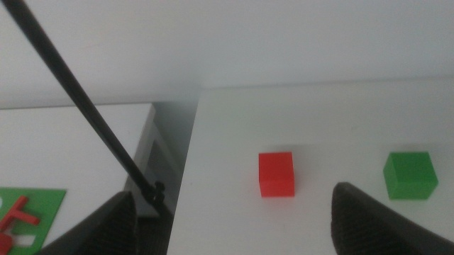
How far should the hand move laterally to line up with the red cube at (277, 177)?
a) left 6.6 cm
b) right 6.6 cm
b)
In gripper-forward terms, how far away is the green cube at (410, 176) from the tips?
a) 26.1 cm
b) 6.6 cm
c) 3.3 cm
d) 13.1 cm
a)
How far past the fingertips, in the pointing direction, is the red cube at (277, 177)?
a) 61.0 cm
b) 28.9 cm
b)
